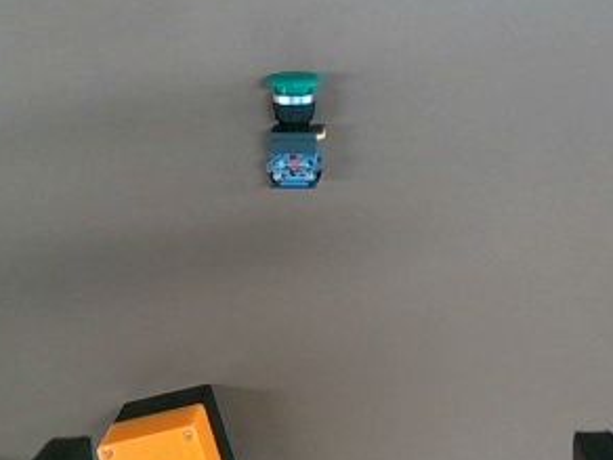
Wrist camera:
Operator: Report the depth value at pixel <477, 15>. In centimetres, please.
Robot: 55.5 cm
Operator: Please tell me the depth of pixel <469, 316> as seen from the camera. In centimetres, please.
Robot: 62.3 cm
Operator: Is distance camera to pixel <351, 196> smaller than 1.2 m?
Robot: yep
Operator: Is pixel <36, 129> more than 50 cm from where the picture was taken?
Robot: yep
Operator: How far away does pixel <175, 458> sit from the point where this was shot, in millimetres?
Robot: 609 mm
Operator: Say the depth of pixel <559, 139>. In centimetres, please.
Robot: 57.7 cm
